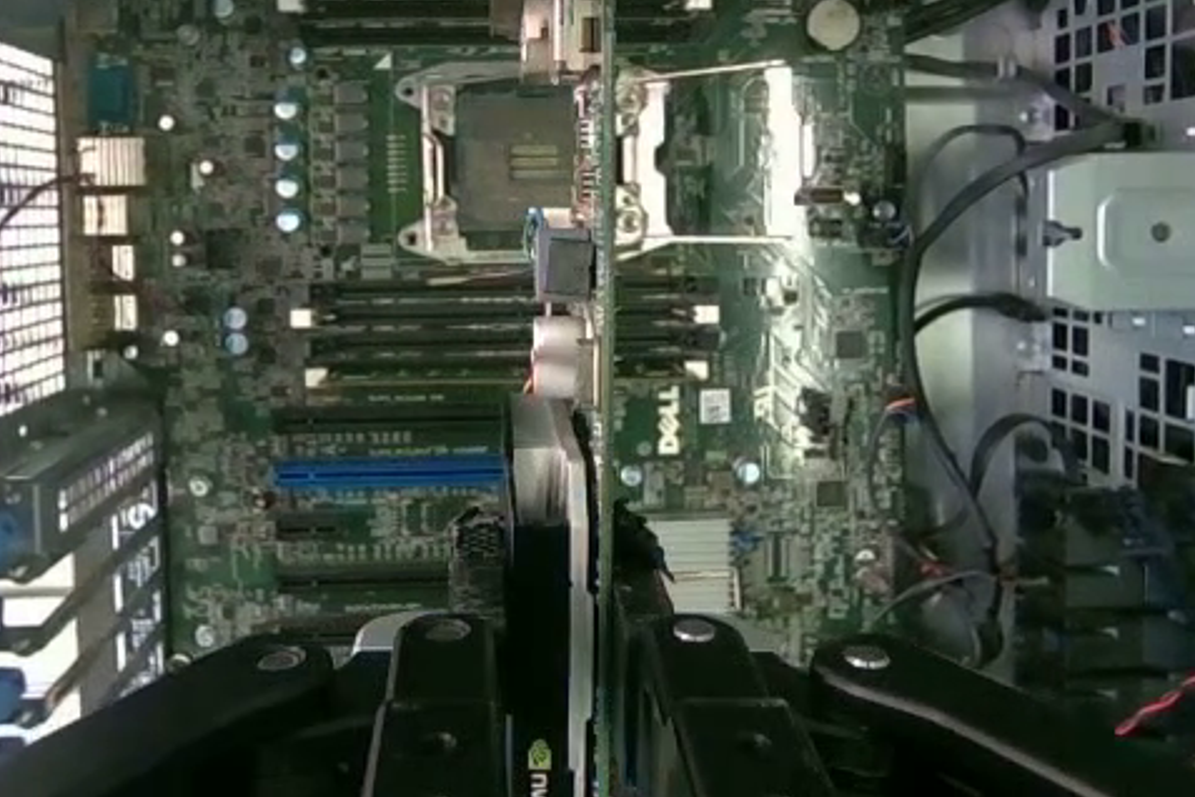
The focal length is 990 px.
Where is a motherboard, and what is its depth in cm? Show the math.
Location: (321, 151)
Opposite edges: (89, 280), (891, 287)
Apparent span = √((891 - 89)² + (287 - 280)²) = 802 px
Real span ≈ 29.9 cm
Distance from the camera = focal length × real span / apparent span = 990 × 29.9 / 802 = 36.9 cm
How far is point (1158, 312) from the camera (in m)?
0.327
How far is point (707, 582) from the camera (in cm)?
37.5
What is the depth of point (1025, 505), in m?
0.337
